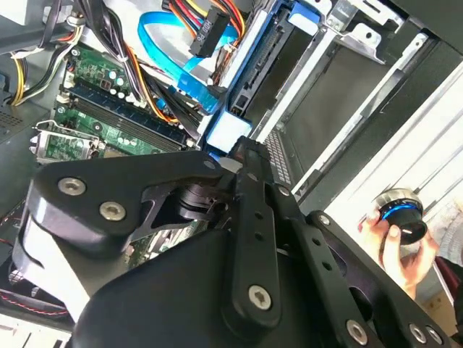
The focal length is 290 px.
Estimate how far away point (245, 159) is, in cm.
13.4
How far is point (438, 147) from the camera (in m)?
0.38
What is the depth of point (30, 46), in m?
0.23
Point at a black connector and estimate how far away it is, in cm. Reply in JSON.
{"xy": [213, 28], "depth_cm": 13.5}
